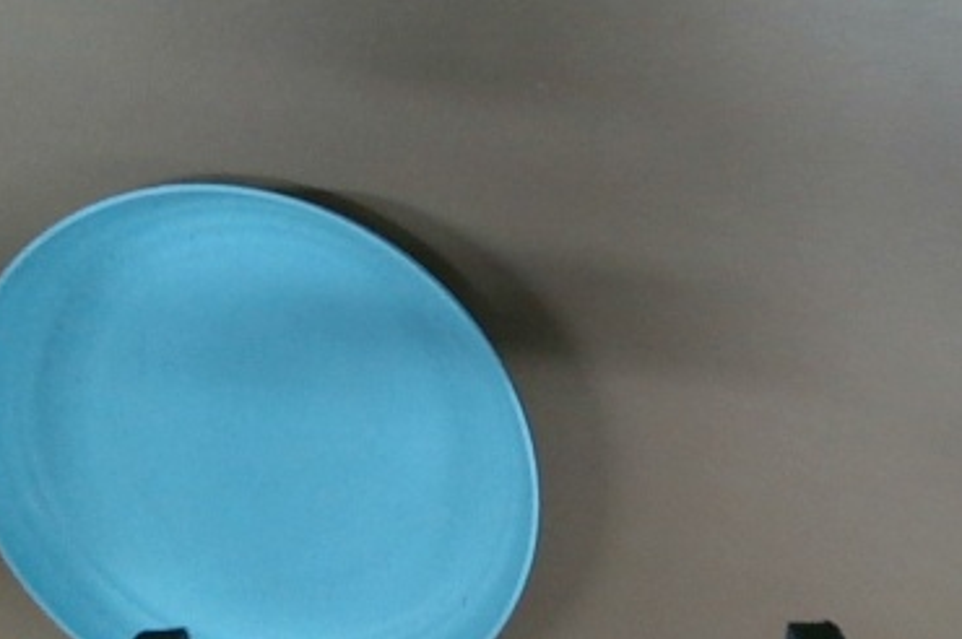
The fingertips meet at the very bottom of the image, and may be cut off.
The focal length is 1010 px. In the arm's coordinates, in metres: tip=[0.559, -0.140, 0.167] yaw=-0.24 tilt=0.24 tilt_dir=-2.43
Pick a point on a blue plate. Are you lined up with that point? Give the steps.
Blue plate: pixel (245, 435)
Where the gripper would land: (593, 297)
Offset right in the picture ≈ -0.122 m
Offset up in the picture ≈ -0.053 m
Picture right, in the arm's axes = (cos(yaw), sin(yaw)) = (cos(-0.24), sin(-0.24)) = (0.971, -0.238)
Picture up, in the arm's axes = (-sin(yaw), cos(yaw)) = (0.238, 0.971)
Move = offset right * picture right + offset up * picture up = -0.122 * (0.971, -0.238) + (-0.053) * (0.238, 0.971) = (-0.131, -0.022) m
New position = tip + move = (0.559, -0.140) + (-0.131, -0.022) = (0.428, -0.162) m
Distance to move = sqrt((-0.131)^2 + (-0.022)^2) = 0.133 m
Lined up (within 0.02 m)? 0.133 >= 0.02, so no
